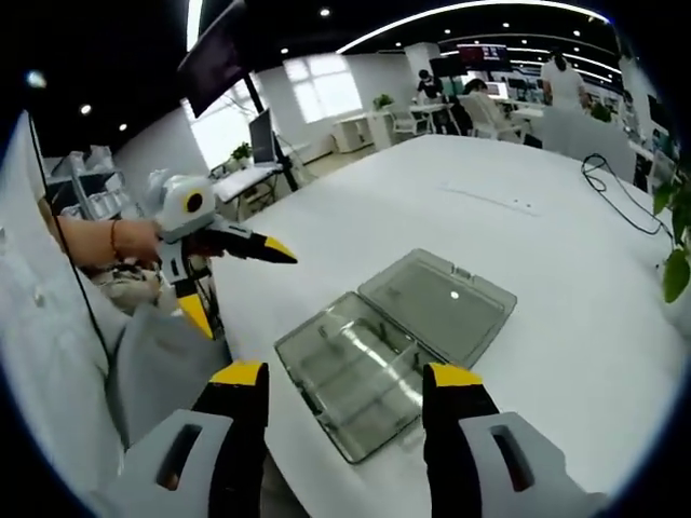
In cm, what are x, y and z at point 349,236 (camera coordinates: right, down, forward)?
(0.6, -5.3, 45.5)

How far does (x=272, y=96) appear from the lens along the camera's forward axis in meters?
3.69

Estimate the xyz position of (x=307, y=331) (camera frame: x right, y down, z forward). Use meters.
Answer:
(-0.045, 0.079, 0.253)

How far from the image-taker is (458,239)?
0.35m

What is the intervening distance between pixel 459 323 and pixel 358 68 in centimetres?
619.3

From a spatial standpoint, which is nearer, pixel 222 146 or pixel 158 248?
pixel 158 248

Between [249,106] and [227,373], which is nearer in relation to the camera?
[227,373]

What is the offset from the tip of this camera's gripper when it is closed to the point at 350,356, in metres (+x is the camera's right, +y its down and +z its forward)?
(0.001, 0.047, 0.126)

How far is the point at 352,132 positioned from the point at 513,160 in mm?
4444

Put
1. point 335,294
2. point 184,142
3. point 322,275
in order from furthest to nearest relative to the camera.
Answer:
point 184,142
point 322,275
point 335,294

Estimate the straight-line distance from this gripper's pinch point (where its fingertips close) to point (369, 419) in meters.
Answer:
0.11

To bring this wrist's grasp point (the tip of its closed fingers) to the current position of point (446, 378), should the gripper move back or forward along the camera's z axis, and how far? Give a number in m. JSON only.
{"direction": "back", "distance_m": 0.040}

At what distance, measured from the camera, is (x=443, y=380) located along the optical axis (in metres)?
0.08

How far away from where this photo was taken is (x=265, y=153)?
83.4 centimetres

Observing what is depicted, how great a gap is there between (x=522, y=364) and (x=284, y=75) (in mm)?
5590

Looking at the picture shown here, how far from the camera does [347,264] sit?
38.8 cm

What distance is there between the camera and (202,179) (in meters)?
0.20

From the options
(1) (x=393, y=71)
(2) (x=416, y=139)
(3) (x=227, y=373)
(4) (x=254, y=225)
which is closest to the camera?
(3) (x=227, y=373)

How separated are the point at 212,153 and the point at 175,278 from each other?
4831 millimetres

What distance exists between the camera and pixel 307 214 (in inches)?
24.15

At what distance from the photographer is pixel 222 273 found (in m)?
0.51

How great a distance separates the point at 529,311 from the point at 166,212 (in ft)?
1.42

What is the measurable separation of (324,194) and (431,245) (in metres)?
0.44

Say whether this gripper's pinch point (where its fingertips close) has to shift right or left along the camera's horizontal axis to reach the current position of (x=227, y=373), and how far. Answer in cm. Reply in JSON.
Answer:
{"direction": "left", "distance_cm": 5.7}

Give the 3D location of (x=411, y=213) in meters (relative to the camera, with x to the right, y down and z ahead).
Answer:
(0.137, -0.106, 0.457)

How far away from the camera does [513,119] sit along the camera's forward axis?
1553mm
